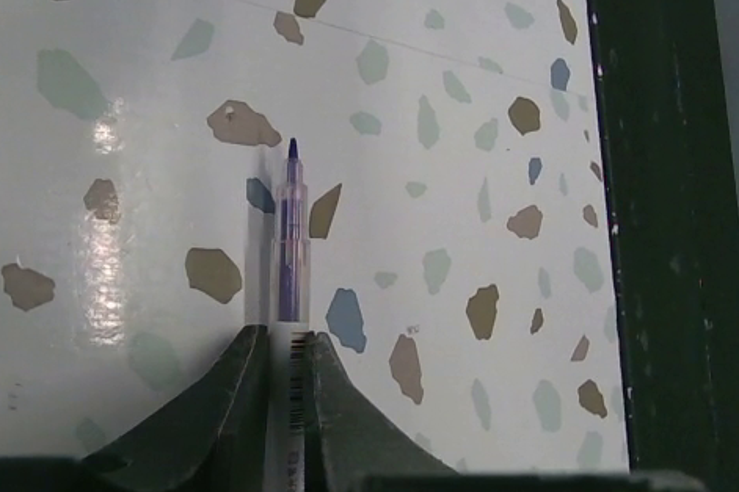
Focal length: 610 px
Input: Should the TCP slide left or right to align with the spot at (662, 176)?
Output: right
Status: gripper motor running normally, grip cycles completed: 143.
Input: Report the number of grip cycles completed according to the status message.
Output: The gripper has completed 143 grip cycles.
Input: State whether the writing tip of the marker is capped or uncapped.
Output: Uncapped
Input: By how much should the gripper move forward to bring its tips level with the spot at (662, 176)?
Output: around 12.6 centimetres
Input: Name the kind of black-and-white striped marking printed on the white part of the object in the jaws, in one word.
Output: Barcode
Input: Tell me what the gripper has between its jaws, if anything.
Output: The gripper is holding a pen with a purple tip.
